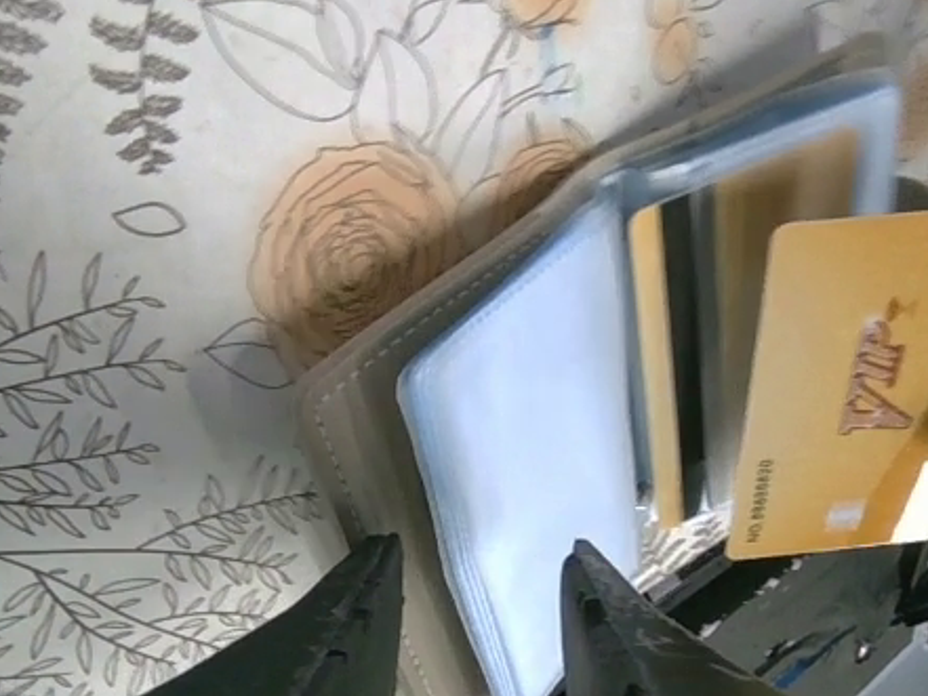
[request] Looking at the gripper, is the card holder seen at <836, 95> off to its left or its right? Reply in plain English.
[reply] In the photo, the card holder seen at <836, 95> is found to the right of the gripper.
[request] Looking at the gripper, is the gold VIP card seen at <897, 289> off to its left or its right? Reply in plain English.
[reply] In the photo, the gold VIP card seen at <897, 289> is found to the right of the gripper.
[request] How far ahead of the fingertips is the gold VIP card seen at <897, 289>, measured along the gripper's pointing direction? Reply in plain English.
[reply] Measured along the approach axis, the fingertips are short of the gold VIP card seen at <897, 289> by 5.2 cm.
